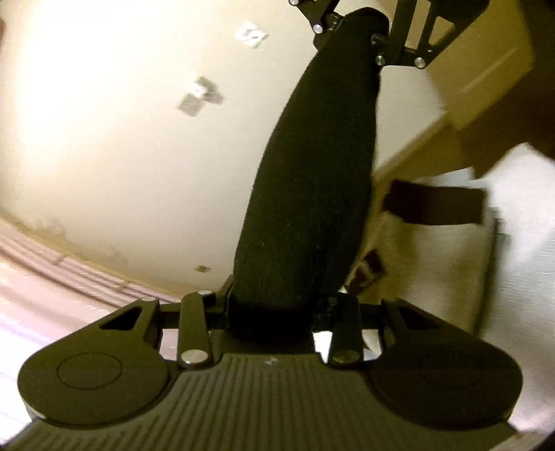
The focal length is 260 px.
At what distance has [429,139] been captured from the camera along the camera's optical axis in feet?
3.916

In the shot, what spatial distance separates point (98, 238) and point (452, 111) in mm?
2393

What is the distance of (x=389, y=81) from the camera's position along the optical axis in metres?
1.005

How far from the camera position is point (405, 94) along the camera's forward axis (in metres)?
1.052

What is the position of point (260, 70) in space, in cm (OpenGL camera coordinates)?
(-5.8, 67.2, -98.4)

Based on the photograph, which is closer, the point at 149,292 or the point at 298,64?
the point at 298,64

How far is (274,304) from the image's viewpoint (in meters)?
0.096

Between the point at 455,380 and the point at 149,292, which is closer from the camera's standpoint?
the point at 455,380

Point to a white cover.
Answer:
(520, 278)

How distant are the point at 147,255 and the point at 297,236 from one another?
2013 millimetres

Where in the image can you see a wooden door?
[486,69]

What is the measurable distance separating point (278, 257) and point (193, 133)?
1.245 metres

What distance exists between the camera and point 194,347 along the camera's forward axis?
0.067 m

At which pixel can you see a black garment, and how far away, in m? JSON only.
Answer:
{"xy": [312, 194], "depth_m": 0.089}

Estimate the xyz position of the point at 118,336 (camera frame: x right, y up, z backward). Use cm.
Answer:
(-4.7, -3.3, -6.3)

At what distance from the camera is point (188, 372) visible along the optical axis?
55 mm

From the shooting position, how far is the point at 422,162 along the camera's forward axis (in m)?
1.193

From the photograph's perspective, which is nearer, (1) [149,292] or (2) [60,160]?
(2) [60,160]

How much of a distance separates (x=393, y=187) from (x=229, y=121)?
0.952 m

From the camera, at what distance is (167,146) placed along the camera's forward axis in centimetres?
121.1
